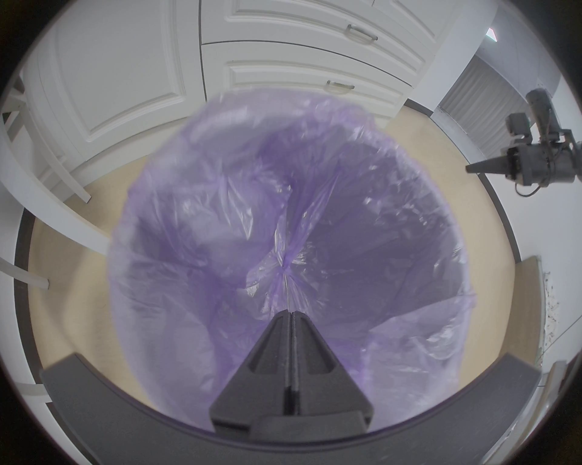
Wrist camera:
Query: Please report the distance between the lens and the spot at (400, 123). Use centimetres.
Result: around 78.2cm
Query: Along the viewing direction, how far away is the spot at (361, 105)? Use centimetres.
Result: around 47.1cm
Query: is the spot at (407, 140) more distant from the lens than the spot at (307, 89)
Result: yes
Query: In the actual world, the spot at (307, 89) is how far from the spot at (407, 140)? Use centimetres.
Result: around 69.4cm
